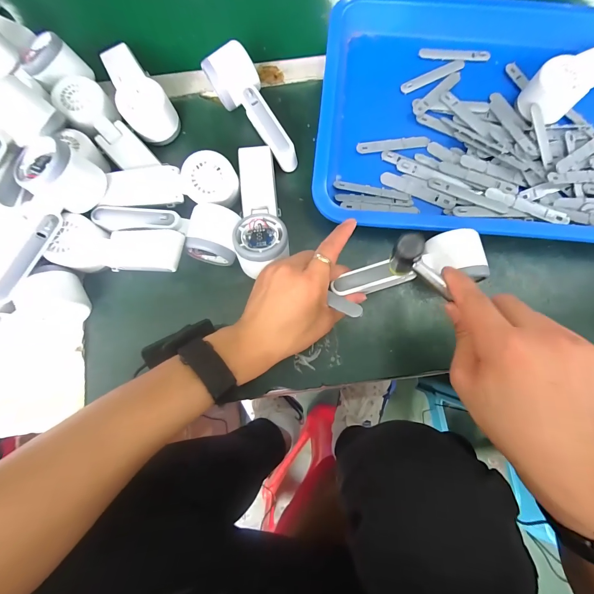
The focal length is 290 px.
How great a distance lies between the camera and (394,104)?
38.9 cm

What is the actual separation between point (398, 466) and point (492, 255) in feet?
0.866

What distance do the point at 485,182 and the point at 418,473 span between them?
339 millimetres

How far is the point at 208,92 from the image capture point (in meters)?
0.409

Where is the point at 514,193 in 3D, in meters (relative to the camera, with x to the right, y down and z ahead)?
(0.259, -0.123, 0.337)

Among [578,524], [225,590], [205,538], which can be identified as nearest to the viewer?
[578,524]

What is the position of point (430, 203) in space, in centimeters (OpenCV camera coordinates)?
(16.6, -11.5, 35.5)

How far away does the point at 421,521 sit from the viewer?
0.938 ft

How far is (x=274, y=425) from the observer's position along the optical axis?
0.545 meters

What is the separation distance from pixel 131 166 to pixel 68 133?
0.073m

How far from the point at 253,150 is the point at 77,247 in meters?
0.228

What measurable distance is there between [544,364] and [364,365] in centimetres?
17.8

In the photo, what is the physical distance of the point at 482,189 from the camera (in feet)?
1.129

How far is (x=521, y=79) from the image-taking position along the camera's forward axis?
37.7 cm

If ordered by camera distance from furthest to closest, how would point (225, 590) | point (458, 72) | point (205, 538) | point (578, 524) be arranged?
point (458, 72)
point (205, 538)
point (225, 590)
point (578, 524)

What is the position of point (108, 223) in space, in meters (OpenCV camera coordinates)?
(-0.216, -0.084, 0.344)

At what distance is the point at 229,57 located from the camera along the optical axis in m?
0.351

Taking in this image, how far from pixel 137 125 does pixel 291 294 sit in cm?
30.6

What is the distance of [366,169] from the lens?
37.1cm

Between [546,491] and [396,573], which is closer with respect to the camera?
[546,491]

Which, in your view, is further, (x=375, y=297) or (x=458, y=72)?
(x=458, y=72)

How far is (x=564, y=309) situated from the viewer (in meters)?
0.322

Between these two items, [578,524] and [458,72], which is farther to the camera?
[458,72]
